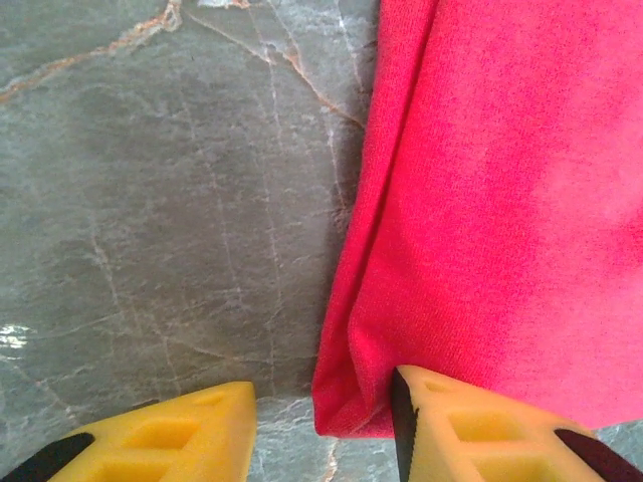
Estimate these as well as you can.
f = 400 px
**Range to the spot at (348, 436)?**
3.8 inches

**How long would a straight line from the spot at (189, 167) to the crimson-pink t-shirt at pixel (352, 403) be?**
2.5 inches

**Range to the crimson-pink t-shirt at pixel (352, 403)?**
3.6 inches

**Can you tell how far the spot at (32, 132) is from the camera?**
2.6 inches

**What's the depth to the spot at (496, 82)?**
3.5 inches

**Report the depth value at the spot at (189, 167).**
3.0 inches

**how far away is the spot at (178, 113) from the spot at (348, 436)**
3.2 inches

**I'd like the distance from the camera to the spot at (172, 158).**
3.0 inches

